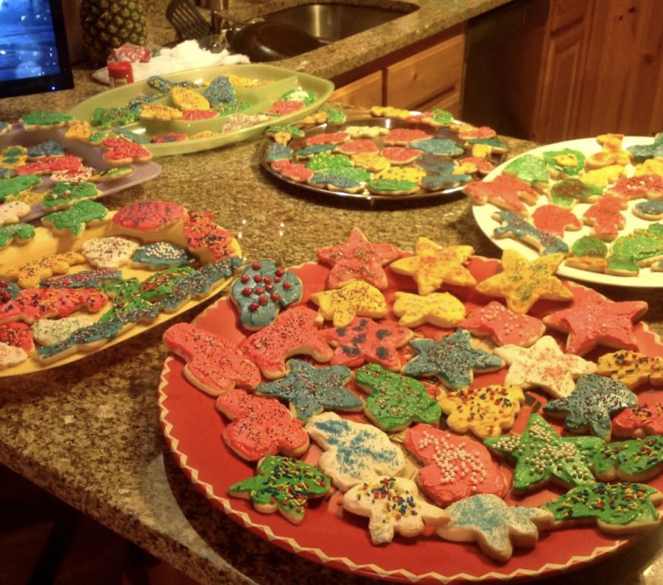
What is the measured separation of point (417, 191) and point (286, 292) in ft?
1.30

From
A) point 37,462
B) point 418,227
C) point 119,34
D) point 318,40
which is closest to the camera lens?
point 37,462

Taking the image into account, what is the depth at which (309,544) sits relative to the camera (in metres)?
0.62

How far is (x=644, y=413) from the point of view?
2.39ft

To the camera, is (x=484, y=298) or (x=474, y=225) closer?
(x=484, y=298)

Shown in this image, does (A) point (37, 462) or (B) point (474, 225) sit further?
(B) point (474, 225)

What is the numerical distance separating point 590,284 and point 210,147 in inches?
30.8

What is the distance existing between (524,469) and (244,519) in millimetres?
260

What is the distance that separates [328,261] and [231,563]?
449 mm

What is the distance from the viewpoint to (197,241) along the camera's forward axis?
1050 mm

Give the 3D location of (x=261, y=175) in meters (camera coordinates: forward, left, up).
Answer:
(1.36, 0.13, 0.21)

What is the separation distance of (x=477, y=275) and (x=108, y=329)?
0.47 m

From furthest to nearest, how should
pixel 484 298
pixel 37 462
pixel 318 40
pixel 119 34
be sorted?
pixel 318 40, pixel 119 34, pixel 484 298, pixel 37 462

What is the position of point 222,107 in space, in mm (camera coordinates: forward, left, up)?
(1620, 235, 398)

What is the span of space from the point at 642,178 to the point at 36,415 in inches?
38.2

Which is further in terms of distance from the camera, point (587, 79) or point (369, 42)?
point (587, 79)

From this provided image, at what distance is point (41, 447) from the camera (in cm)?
79

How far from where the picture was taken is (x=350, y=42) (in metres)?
2.06

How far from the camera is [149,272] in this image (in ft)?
3.48

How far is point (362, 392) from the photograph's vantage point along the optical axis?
826 millimetres

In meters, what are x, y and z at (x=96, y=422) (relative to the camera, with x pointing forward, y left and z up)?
(0.82, 0.26, -0.14)

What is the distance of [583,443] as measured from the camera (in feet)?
2.35

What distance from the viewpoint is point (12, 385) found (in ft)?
2.85
